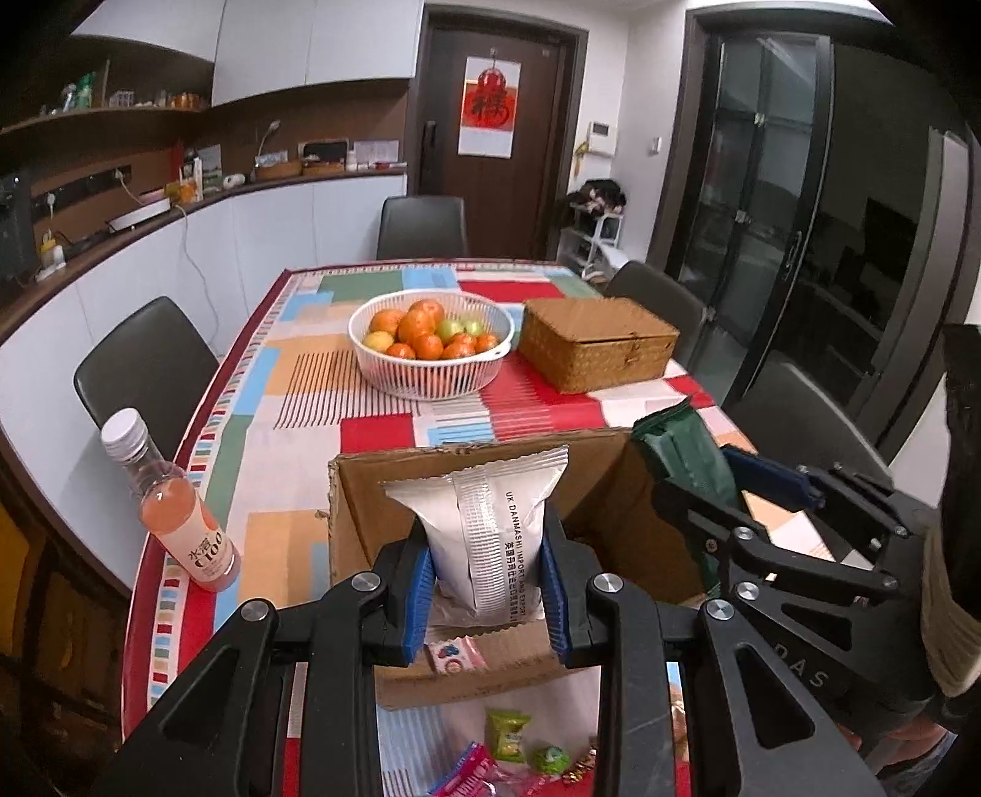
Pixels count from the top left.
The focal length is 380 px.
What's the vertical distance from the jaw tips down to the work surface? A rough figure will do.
0.22 m.
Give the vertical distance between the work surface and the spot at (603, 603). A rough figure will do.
0.25 m.
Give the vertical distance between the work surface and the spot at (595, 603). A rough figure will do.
0.25 m.
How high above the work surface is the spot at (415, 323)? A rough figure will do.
0.07 m.
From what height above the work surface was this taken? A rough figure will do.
0.33 m.
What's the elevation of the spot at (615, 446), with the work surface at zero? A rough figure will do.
0.14 m.
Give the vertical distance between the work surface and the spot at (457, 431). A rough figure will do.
0.00 m.
